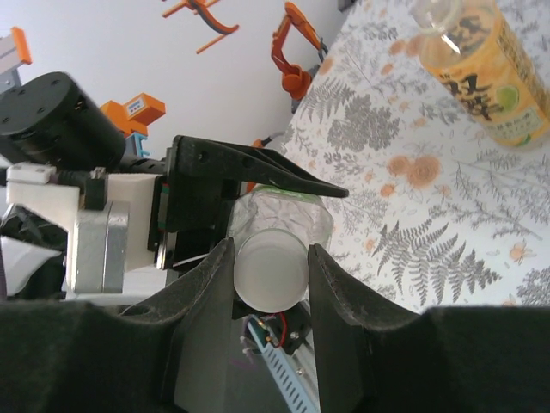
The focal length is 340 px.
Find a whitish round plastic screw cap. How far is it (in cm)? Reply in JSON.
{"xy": [271, 258], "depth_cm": 13.8}
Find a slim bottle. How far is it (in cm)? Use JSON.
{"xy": [473, 52], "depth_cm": 25.4}
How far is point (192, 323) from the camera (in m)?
0.068
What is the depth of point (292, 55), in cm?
75.8
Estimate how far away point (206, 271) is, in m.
0.104
